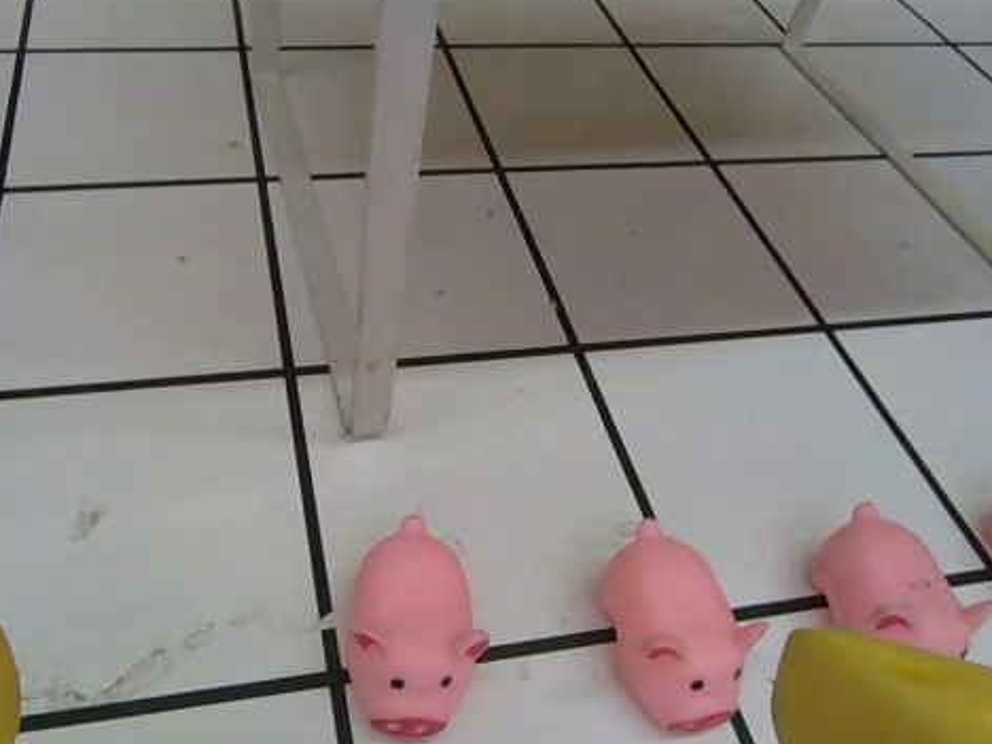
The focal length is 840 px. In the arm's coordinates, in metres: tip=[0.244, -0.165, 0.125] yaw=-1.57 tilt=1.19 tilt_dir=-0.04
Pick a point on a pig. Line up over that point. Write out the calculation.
Pig: pixel (410, 656)
Going straight down, the gripper lands: below the picture
Offset right in the picture ≈ 0.015 m
Offset up in the picture ≈ 0.041 m
Picture right, in the arm's axes = (cos(yaw), sin(yaw)) = (cos(-1.57), sin(-1.57)) = (0.001, -1.000)
Picture up, in the arm's axes = (-sin(yaw), cos(yaw)) = (1.000, 0.001)
Move = offset right × picture right + offset up × picture up = 0.015 × (0.001, -1.000) + 0.041 × (1.000, 0.001) = (0.041, -0.015) m
Target = tip + move = (0.244, -0.165) + (0.041, -0.015) = (0.285, -0.180) m
Length of the move = √(0.041² + (-0.015)²) = 0.044 m
Already lined up (within 0.02 m)? 0.044 ≥ 0.02, so no
